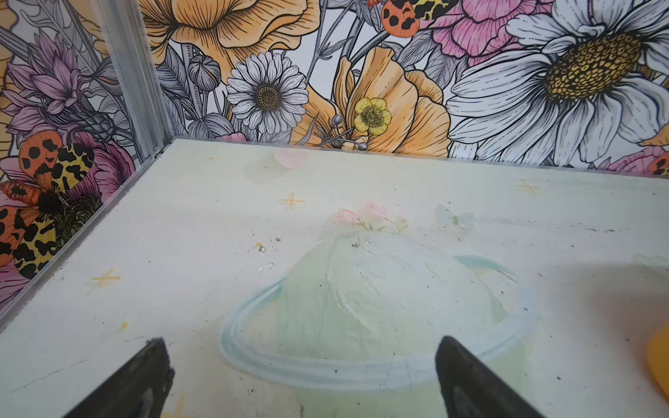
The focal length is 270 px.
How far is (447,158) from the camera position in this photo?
46.4 cm

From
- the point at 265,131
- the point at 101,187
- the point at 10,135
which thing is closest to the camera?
the point at 10,135

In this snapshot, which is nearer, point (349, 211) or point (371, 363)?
point (371, 363)

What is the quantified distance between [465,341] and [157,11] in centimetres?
49.9

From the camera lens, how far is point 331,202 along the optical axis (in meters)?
0.323

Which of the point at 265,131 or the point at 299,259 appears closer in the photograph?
the point at 299,259

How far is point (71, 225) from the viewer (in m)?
0.293

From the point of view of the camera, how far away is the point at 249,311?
21.2cm

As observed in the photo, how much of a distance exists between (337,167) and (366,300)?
0.193 metres

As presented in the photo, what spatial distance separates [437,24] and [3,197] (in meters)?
0.508

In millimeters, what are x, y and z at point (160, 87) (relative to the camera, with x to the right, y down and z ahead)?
(-273, -178, 396)

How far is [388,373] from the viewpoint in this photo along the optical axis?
19.5cm

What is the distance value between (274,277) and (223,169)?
0.182 meters

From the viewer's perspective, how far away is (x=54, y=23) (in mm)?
255

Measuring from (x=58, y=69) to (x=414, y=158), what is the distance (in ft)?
1.471

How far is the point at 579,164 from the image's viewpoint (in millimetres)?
477

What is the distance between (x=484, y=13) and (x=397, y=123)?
15.8cm

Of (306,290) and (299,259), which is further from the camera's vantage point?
(299,259)

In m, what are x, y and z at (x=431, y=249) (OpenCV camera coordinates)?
(0.097, 0.039, 0.291)

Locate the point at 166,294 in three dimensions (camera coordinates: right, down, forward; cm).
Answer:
(-14.0, 6.6, 21.3)

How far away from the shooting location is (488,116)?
428 millimetres

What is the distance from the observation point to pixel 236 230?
0.275 metres

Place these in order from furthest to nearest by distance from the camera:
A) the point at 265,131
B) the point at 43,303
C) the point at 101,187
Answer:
1. the point at 265,131
2. the point at 101,187
3. the point at 43,303
